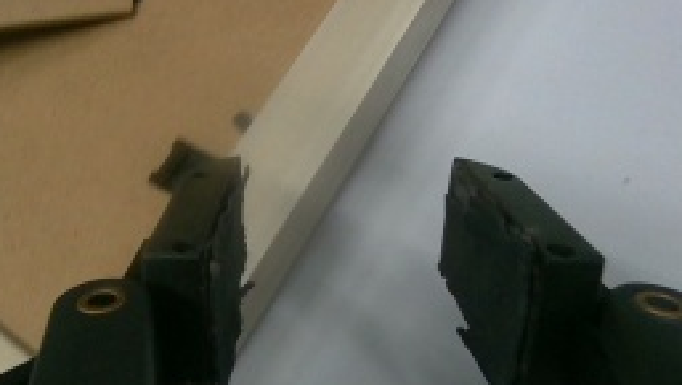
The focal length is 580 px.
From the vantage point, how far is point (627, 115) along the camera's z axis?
161 mm

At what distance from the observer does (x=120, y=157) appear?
155 millimetres

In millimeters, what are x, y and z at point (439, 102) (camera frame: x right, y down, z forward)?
(28, -26, 171)

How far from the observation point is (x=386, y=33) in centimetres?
15.3

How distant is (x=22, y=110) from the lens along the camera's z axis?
0.166m

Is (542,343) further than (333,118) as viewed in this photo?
No

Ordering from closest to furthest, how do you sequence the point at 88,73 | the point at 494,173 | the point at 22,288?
the point at 494,173, the point at 22,288, the point at 88,73

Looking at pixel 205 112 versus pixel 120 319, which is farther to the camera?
pixel 205 112

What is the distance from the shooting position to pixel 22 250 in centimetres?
14.0

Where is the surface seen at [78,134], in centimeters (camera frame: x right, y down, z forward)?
(-7.6, -1.7, 16.0)

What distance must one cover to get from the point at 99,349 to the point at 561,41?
0.523ft

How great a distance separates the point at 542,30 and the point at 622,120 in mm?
38

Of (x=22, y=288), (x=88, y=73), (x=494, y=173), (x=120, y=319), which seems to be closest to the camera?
(x=120, y=319)

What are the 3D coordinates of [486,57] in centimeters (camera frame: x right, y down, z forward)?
(4.3, -4.1, 17.6)

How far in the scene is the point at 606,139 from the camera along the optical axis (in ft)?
0.520

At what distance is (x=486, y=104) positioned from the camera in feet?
0.552

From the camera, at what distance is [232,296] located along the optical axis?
3.44 inches

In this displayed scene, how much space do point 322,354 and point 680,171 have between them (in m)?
0.100

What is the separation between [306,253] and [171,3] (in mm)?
92

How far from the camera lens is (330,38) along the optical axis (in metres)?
0.156

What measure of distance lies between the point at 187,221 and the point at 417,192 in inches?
3.45

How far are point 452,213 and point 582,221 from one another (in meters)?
0.063

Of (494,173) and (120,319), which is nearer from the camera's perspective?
(120,319)
